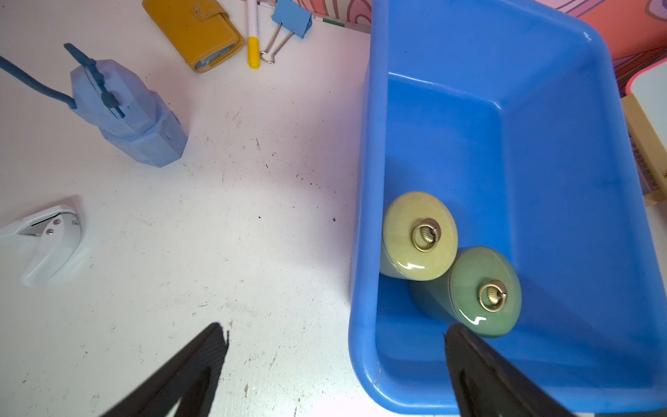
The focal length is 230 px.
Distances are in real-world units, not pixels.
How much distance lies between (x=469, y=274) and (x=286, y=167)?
0.232m

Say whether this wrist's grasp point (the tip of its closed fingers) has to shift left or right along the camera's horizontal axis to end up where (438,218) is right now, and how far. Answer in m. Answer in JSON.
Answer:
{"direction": "right", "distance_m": 0.098}

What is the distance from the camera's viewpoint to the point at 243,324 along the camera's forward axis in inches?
9.93

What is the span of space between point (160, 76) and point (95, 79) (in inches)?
5.31

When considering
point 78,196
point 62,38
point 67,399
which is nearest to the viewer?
point 67,399

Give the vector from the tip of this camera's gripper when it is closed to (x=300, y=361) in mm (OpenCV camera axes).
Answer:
(-38, 110, 161)

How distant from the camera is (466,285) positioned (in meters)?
0.222

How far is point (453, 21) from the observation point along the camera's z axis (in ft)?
0.953

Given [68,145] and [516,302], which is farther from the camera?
[68,145]

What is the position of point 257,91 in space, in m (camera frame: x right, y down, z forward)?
(-0.103, -0.143, 0.314)

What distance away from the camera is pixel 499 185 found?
0.361 metres

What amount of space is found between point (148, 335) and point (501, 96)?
0.561m

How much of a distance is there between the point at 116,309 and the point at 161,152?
0.154 m

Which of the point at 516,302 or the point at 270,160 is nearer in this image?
the point at 516,302

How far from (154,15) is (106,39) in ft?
0.210

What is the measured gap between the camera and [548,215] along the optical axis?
310 mm

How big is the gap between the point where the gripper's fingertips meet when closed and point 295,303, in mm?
186

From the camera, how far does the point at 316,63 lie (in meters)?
0.344

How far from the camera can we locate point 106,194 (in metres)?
0.252

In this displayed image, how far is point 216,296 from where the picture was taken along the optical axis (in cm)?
25.3

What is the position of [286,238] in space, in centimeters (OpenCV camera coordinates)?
(-5.8, 3.7, 28.1)

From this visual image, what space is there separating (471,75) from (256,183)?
1.151 feet

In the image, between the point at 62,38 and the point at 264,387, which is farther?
the point at 62,38

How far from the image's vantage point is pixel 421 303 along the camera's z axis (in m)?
0.275

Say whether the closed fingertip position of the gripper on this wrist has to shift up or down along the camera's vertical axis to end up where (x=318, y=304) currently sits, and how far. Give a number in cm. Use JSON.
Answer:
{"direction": "down", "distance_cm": 5.9}

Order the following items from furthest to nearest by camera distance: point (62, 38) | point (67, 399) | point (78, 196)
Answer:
point (62, 38)
point (78, 196)
point (67, 399)

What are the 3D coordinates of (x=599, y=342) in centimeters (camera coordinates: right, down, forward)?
(28.2, 13.7, 24.8)
